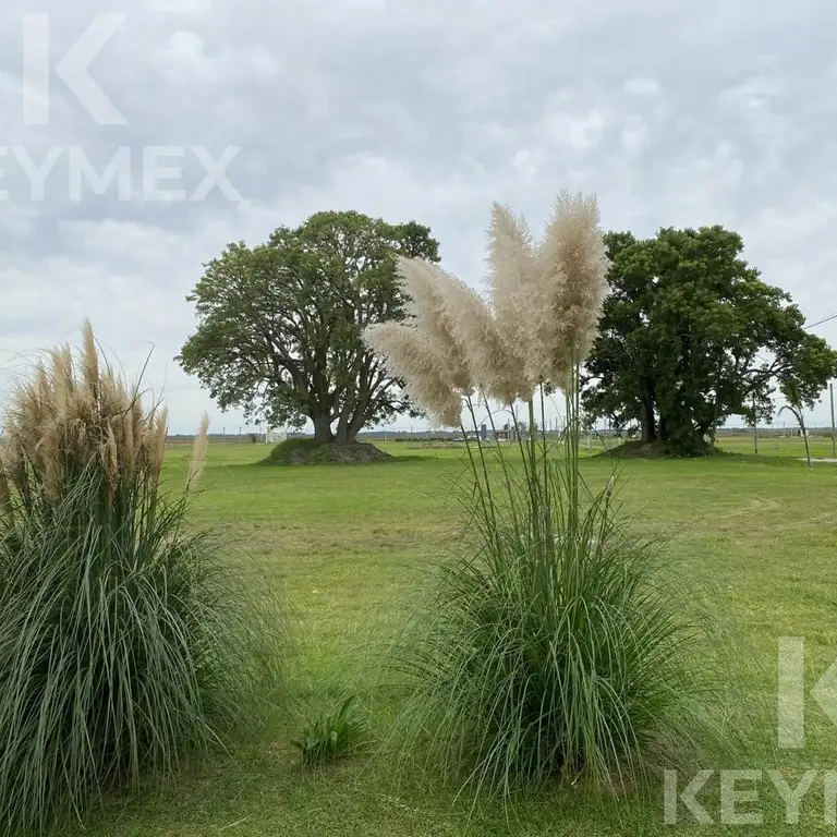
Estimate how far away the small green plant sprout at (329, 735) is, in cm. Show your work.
Edge pixels: (301, 758), (360, 717)
Physical size ≈ 27.3 cm
Apparent size = √((360 - 301)² + (758 - 717)²) = 72 px
Focal length ≈ 710 px
Distance = focal length × physical size / apparent size = 710 × 27.3 / 72 = 269.2 cm
